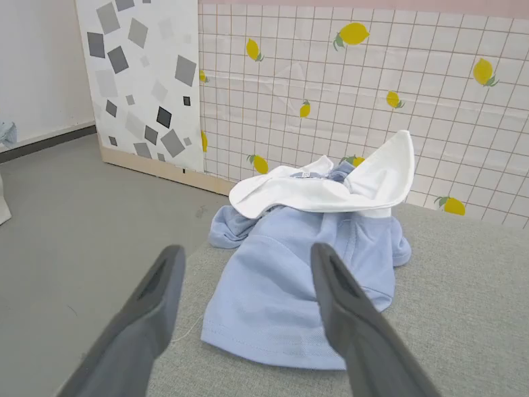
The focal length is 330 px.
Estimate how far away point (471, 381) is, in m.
0.240
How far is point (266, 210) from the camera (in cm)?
36.8
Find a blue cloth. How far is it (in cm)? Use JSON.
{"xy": [264, 323], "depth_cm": 27.2}
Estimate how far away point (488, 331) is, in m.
0.276
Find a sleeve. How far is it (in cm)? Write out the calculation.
Pixel: (231, 225)
Edge pixels: (221, 247), (238, 213)
Span in pixels = √((238 − 221)² + (247 − 213)²) = 38 px
Physical span ≈ 4.8 cm
Distance from the camera = focal length × physical span ÷ span in pixels = 330 × 4.8 ÷ 38 = 41.7 cm
